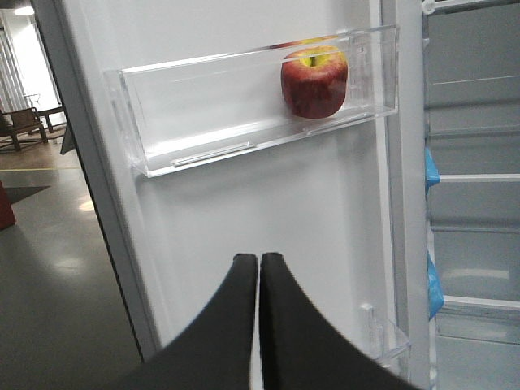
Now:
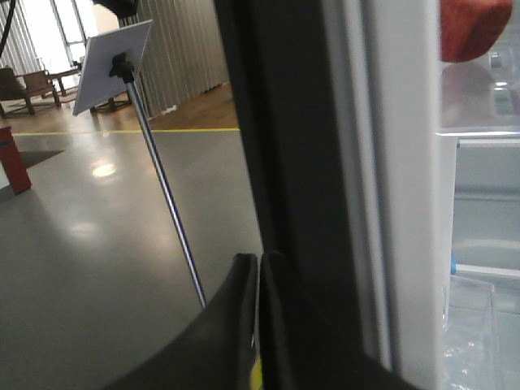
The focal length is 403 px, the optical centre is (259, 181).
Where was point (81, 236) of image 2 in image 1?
[66, 271]
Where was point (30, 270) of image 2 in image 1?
[13, 309]
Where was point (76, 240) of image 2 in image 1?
[61, 276]
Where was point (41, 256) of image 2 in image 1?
[25, 294]
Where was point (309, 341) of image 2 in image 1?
on the gripper
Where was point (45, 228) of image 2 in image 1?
[29, 265]
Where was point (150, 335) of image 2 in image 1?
hidden
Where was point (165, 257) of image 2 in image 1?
hidden
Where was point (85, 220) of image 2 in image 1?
[71, 256]
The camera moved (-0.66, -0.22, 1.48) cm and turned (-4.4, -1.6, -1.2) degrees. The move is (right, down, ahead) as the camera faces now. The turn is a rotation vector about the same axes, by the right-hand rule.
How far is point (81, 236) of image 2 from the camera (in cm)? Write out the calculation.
Same point in image 1: (66, 271)
Lens distortion: small
With the camera's turn undone = (66, 271) rotated by (4.4, 1.6, 1.2) degrees = (81, 234)
Parallax in y = 234 − 236 = -2 px, too small to triangulate
Depth ≈ 260.4 cm
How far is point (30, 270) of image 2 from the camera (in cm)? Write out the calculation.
Same point in image 1: (13, 309)
Lens distortion: small
With the camera's turn undone = (13, 309) rotated by (4.4, 1.6, 1.2) degrees = (31, 269)
Parallax in x = 31 − 30 = 1 px, too small to triangulate
Depth ≈ 233.2 cm
